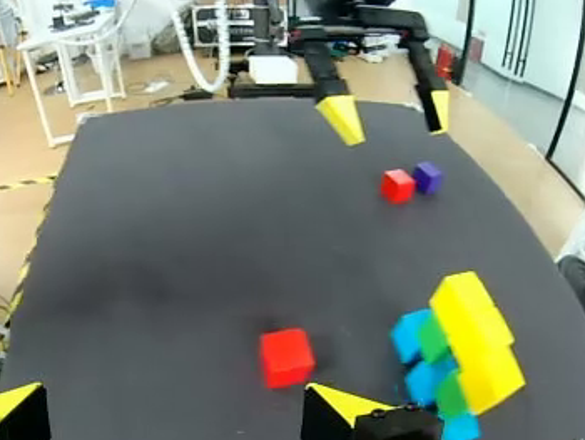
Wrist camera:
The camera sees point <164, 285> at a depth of 0.29 metres.
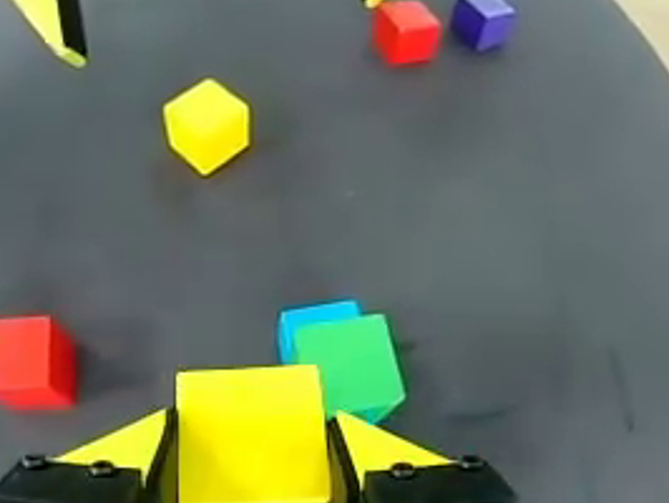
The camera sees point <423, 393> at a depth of 0.22 metres.
